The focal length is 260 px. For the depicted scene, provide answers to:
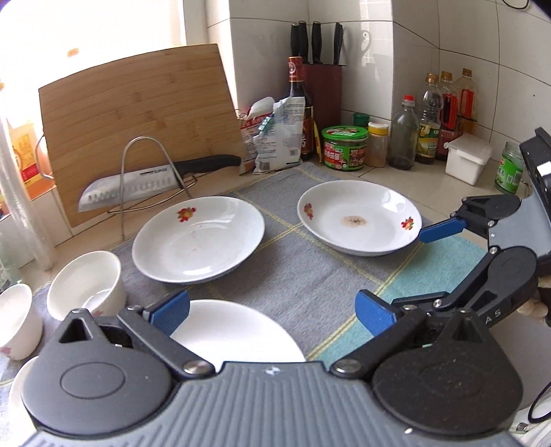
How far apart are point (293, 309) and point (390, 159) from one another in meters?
0.453

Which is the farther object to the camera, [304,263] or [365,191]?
[365,191]

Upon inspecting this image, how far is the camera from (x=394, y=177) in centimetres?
49.9

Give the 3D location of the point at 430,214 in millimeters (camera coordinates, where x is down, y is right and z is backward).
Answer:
(-28, 273, -384)

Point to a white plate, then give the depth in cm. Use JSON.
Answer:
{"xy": [237, 334], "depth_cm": 22.0}

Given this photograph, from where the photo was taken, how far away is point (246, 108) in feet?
1.790

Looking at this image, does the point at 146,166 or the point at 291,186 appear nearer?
the point at 146,166

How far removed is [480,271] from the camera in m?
0.124

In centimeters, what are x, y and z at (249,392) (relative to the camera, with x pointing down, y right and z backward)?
(3.6, -0.5, -4.8)

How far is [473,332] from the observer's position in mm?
65

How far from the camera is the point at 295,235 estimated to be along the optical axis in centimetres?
35.8

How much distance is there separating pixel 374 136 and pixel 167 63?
0.446 meters

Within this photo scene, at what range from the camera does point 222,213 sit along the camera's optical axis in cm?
38.7

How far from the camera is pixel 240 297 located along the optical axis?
274 mm

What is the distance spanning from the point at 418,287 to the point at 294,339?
0.160 meters

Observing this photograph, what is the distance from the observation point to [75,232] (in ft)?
1.295

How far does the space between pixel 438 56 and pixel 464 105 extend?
0.216 metres

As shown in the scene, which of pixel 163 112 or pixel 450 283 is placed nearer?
pixel 450 283
